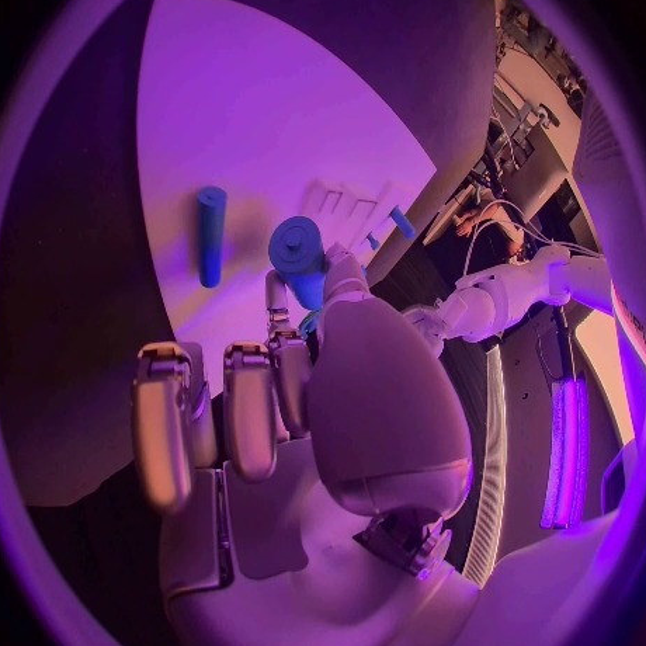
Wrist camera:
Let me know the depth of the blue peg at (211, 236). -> ~79 mm.
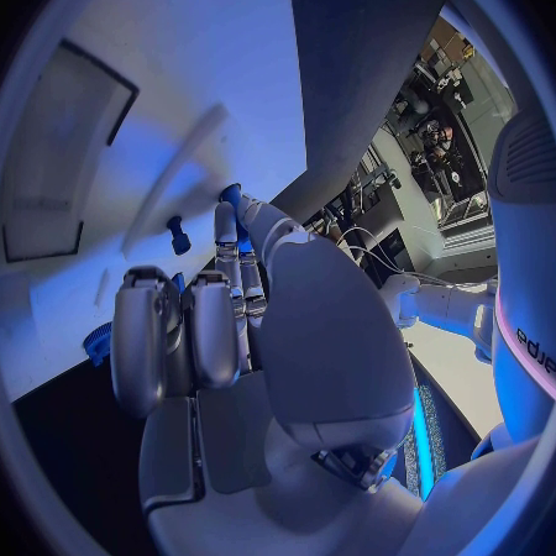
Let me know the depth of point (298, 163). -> ~181 mm.
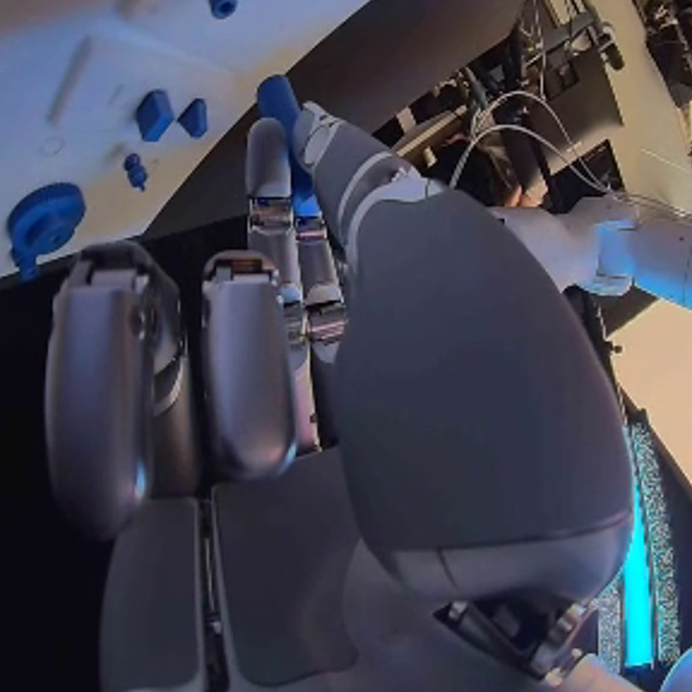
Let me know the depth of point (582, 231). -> ~344 mm.
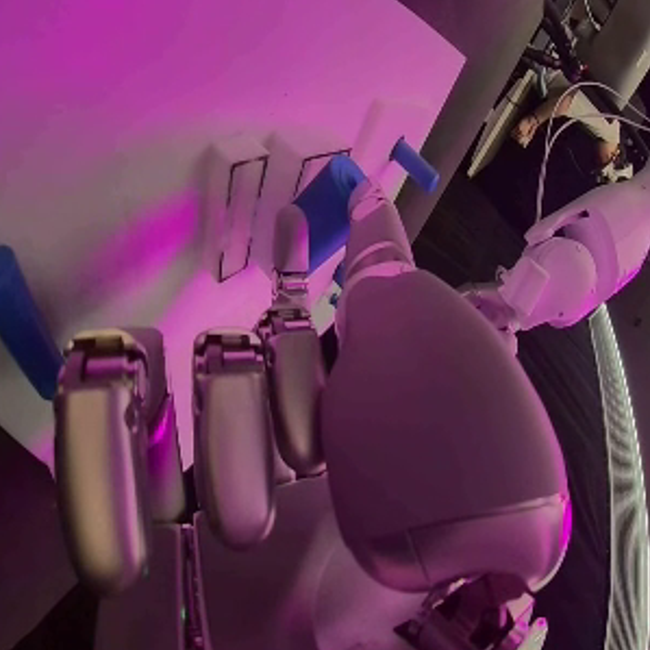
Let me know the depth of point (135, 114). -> ~67 mm.
